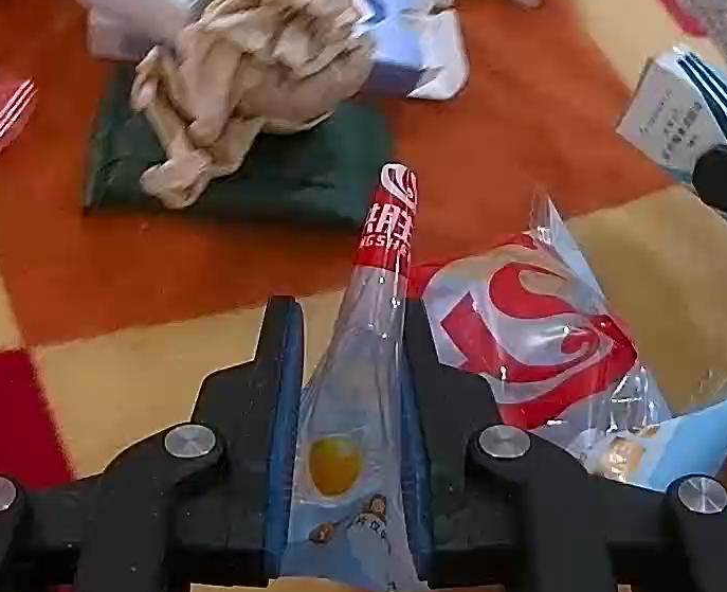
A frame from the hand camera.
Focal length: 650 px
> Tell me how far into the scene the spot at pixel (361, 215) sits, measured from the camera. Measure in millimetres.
183 millimetres
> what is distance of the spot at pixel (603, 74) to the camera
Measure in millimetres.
253 millimetres
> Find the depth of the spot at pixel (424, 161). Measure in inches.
8.3 inches
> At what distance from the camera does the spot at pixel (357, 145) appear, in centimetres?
19.6 centimetres
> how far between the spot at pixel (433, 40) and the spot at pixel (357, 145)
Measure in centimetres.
5.8 centimetres
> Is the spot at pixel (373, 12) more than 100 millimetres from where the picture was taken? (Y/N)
Y
